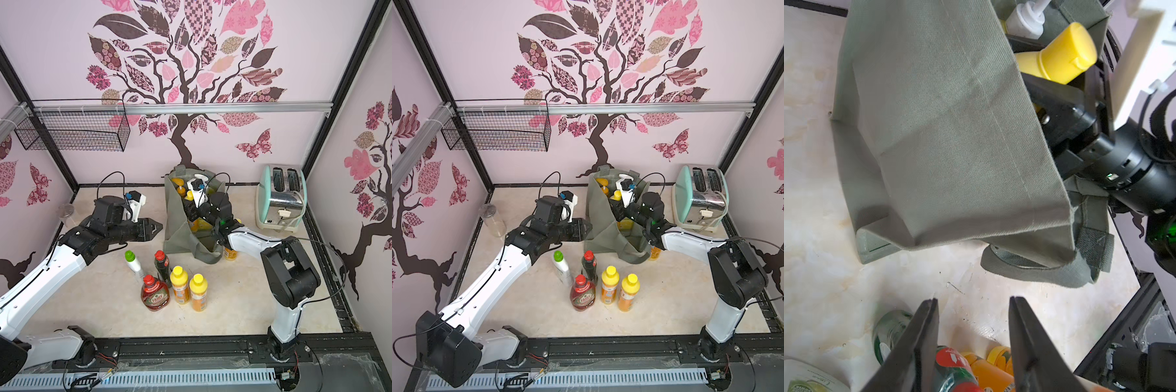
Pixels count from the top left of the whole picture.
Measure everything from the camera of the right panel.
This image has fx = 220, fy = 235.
Left of the end effector or right of it, where's the small yellow-capped plastic bottle seen at (1059, 54)?
Answer:
right
In the end effector frame, what up/down move lines me up with the small yellow-capped plastic bottle seen at (1059, 54)?
Answer:
96 mm up
If the hand keeps moving straight where it points, how far until the fingertips are level with the small yellow-capped plastic bottle seen at (1059, 54)?
Answer:
100 mm
